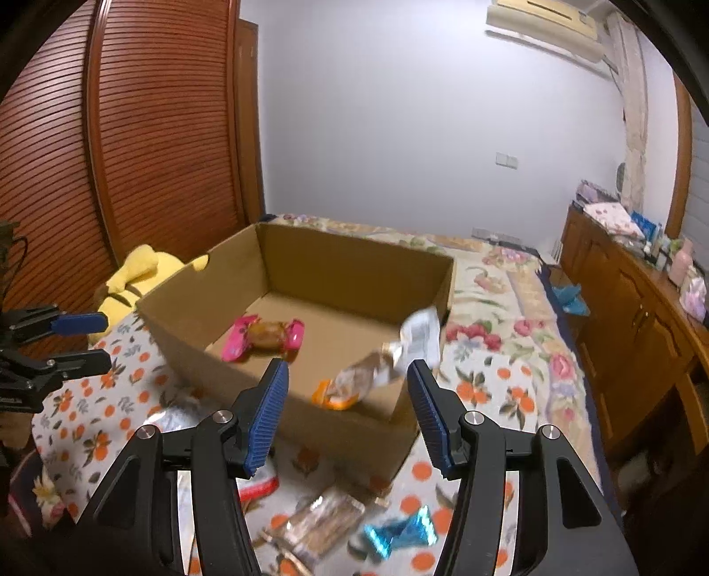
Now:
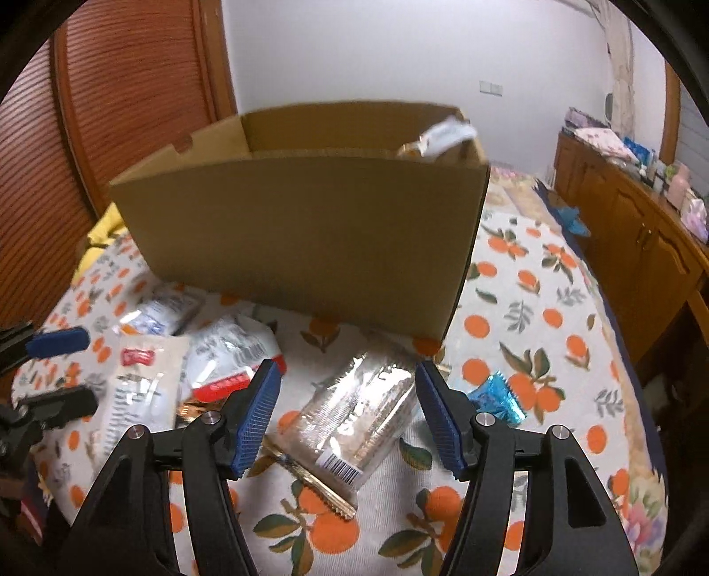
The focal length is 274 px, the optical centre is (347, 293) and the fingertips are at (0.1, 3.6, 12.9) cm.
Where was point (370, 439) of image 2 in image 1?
[327, 542]
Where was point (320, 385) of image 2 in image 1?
[301, 499]
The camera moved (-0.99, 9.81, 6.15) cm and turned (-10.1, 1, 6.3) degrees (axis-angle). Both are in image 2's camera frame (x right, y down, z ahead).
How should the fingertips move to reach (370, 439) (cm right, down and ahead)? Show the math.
Same point in image 1: (327, 542)
Lens distortion: too large to triangulate
Estimated depth ≈ 11.9 cm
Right of the camera ≈ 1.1 cm
Down from the camera ≈ 7.1 cm
Offset = (right, down, depth) - fingertips = (1.1, 7.1, 11.9) - (0.1, 3.6, 12.9) = (1.0, 3.5, -1.0) cm
Would the fingertips close on that exact spot? no
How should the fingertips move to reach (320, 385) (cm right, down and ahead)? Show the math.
Same point in image 1: (301, 499)
Lens distortion: too large to triangulate
Estimated depth ≈ 16.0 cm
Right of the camera ≈ -1.6 cm
Down from the camera ≈ 5.6 cm
Offset = (right, down, depth) - fingertips = (-1.6, 5.6, 16.0) - (0.1, 3.6, 12.9) = (-1.7, 2.0, 3.1) cm
Would the fingertips close on that exact spot? no
